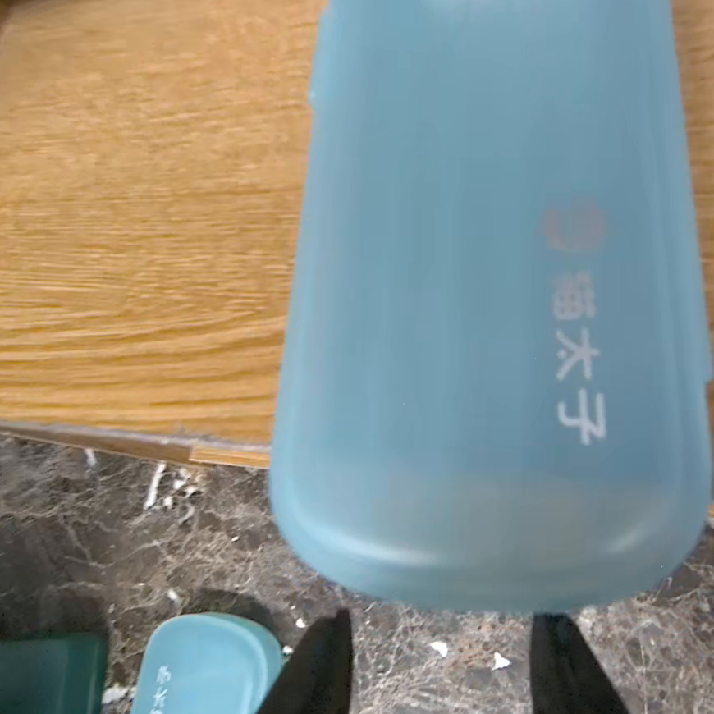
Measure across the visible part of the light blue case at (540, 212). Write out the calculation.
Actual size ≈ 7.6 cm
Endpoints: (303, 211), (694, 214)
Size in pixels = √((694 − 303)² + (214 − 211)²) = 391 px
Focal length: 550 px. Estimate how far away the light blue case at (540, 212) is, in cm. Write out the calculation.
Depth = focal length × actual size / size in pixels = 550 × 7.6 / 391 = 10.7 cm
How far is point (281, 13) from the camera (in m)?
0.165
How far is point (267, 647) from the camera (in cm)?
27.1
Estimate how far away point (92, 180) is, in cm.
16.9
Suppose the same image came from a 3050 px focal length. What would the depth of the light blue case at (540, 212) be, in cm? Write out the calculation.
Depth = focal length × actual size / size in pixels = 3050 × 7.6 / 391 = 59.3 cm
